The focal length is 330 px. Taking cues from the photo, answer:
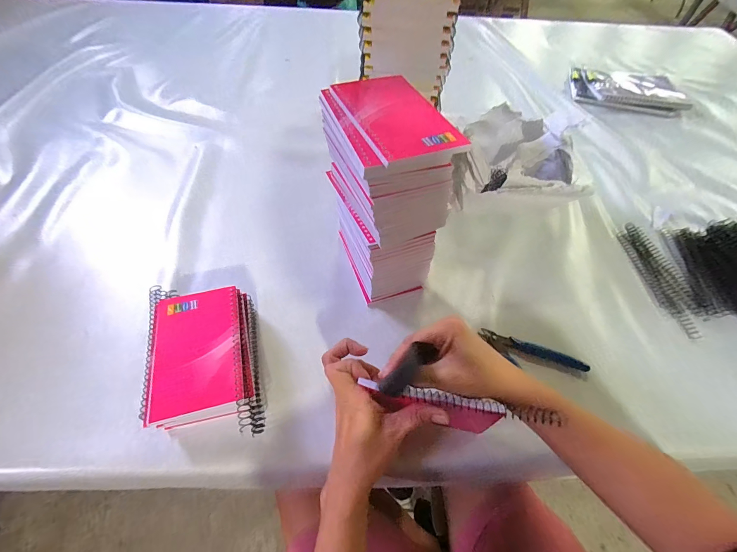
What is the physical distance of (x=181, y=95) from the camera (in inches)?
28.45

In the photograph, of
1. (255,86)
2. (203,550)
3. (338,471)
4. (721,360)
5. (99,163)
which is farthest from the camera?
(203,550)

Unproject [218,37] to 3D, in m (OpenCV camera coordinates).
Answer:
(-0.405, -0.646, 0.886)

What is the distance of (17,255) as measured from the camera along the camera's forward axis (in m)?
0.436

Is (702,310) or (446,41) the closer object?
(446,41)

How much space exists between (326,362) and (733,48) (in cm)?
145.8

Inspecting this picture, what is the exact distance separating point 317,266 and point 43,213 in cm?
41.5

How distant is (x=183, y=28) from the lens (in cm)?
90.1

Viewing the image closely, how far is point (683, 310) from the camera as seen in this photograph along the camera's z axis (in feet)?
1.438

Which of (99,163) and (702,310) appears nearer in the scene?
(702,310)

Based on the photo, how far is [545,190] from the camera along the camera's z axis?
41.5 cm

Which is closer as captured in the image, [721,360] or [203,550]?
[721,360]

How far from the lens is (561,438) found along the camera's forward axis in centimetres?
28.2

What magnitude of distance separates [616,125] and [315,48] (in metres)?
0.705

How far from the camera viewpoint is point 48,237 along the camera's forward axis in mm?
457

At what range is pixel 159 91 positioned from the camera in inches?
28.68

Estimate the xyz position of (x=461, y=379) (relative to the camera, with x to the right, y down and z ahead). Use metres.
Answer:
(0.081, 0.091, 0.286)

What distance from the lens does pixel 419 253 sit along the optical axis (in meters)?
0.377

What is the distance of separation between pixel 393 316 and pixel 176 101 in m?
0.680

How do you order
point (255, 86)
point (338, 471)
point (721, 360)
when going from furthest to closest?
point (255, 86) > point (721, 360) > point (338, 471)

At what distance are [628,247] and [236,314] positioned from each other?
56.4 cm

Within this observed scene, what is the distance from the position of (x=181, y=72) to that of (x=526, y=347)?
0.948 meters

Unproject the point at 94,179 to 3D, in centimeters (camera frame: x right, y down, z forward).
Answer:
(-44.5, -15.7, 53.2)
